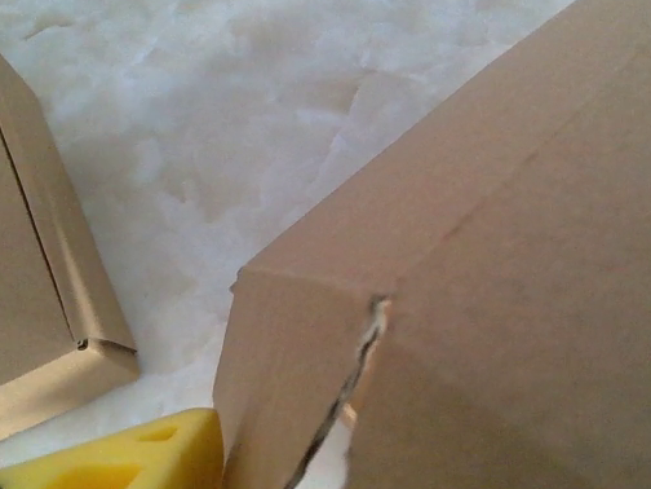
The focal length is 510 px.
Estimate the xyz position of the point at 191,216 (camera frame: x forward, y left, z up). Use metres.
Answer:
(0.251, 0.065, 0.014)

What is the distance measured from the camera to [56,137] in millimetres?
264

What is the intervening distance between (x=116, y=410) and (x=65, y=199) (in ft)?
0.317

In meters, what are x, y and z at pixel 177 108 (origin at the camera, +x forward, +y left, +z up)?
(0.270, 0.078, 0.072)

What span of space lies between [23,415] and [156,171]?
0.124 m

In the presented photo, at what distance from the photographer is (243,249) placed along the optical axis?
0.246m

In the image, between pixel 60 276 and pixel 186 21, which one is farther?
pixel 186 21

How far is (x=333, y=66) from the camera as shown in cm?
27.7

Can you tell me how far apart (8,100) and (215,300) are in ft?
0.402

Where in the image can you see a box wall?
(282,377)

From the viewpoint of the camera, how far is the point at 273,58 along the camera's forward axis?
10.98 inches

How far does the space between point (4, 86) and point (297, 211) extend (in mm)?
139

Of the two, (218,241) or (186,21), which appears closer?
(218,241)

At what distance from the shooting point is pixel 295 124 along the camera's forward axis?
266 mm

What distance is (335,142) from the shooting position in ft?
0.862

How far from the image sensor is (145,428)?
3.24 inches

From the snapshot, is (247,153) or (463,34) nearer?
(247,153)

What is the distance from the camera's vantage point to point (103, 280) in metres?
0.231
